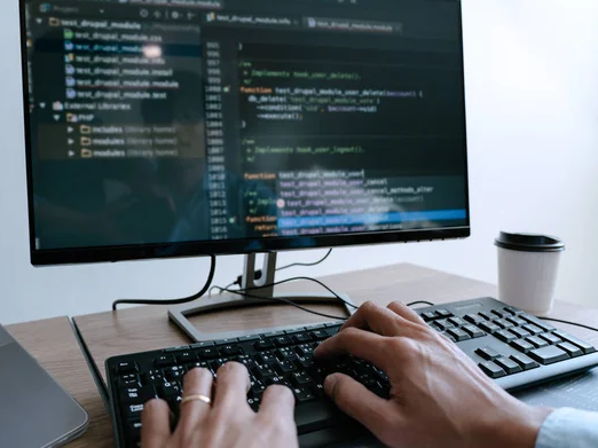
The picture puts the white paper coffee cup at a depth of 809 millimeters.
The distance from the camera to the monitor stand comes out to 846 millimeters.
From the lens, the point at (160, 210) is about 735 millimeters away.
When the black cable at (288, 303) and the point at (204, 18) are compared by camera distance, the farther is the black cable at (288, 303).
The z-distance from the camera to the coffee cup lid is 809 millimeters.
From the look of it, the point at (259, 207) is 767 millimeters from the camera.
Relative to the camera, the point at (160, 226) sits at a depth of 735 millimeters.
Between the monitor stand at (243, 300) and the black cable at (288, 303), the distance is 54 millimeters.
